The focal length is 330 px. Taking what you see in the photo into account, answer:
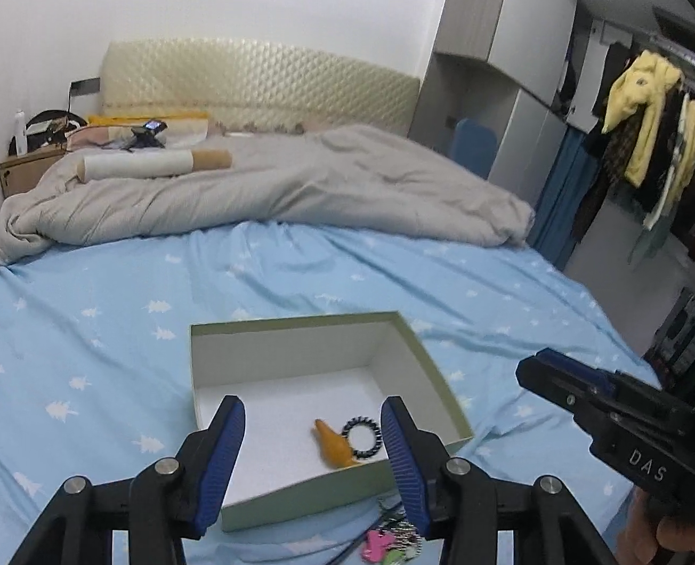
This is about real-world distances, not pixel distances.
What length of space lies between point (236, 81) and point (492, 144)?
1472 mm

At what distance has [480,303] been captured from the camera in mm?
698

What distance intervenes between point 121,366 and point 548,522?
0.440m

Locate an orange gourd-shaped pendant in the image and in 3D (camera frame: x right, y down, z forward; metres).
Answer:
[331,445], at (-0.014, 0.175, 0.325)

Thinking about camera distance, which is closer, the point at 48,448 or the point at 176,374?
the point at 48,448

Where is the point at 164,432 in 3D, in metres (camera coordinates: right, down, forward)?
(-0.199, 0.161, 0.292)

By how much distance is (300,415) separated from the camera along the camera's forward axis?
1.202 feet

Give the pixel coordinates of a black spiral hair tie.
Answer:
[361, 433]

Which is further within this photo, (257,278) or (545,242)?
(545,242)

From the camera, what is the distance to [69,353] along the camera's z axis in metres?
0.317

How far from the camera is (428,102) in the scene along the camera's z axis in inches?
74.31

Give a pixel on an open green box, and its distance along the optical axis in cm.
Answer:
(298,321), 34.5 cm

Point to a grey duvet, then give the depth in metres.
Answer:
[292, 188], 0.726 metres

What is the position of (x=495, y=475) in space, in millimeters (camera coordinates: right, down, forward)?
(202, 243, 345)

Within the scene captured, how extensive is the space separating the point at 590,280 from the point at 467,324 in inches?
84.45

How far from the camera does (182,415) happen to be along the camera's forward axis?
0.317 metres

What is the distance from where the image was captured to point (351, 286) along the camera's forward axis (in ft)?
1.991

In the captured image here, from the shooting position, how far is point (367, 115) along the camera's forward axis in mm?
1772

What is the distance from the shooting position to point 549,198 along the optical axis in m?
2.195

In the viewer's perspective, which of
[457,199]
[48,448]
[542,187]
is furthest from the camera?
[542,187]

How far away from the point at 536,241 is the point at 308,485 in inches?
107.94
